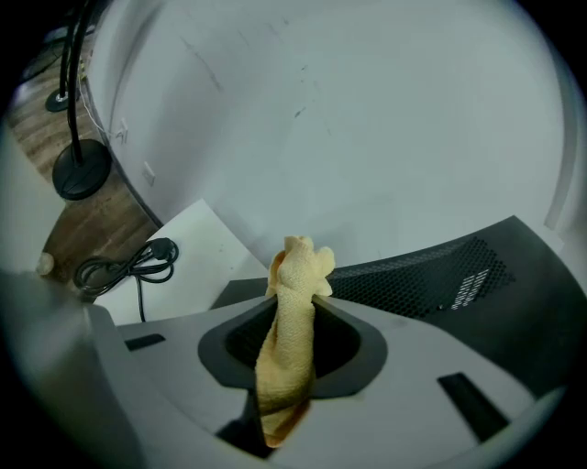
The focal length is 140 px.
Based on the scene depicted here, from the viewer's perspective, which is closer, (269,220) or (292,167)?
(292,167)

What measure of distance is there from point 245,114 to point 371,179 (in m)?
0.32

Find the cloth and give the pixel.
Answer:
[292,348]

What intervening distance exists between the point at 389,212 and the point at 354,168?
0.15 metres

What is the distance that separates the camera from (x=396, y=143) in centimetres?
22.3

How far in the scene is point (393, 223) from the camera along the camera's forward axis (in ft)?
1.08

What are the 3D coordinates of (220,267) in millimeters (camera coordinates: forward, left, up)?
(286, 168, -84)

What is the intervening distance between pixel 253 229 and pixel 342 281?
0.36 m

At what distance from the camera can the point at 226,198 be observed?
1.309 feet

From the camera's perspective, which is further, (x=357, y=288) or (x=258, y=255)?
(x=258, y=255)

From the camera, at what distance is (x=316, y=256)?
0.11 metres

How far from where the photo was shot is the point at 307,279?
0.328 feet

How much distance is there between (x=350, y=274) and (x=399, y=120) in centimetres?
31.2

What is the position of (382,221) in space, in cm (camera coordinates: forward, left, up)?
(33.5, -23.6, 2.4)

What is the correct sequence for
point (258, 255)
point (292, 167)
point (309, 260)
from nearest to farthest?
point (309, 260)
point (292, 167)
point (258, 255)

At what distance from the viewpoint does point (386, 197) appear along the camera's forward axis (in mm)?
298

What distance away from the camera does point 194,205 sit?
27.5cm

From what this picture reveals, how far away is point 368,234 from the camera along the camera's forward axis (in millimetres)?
367
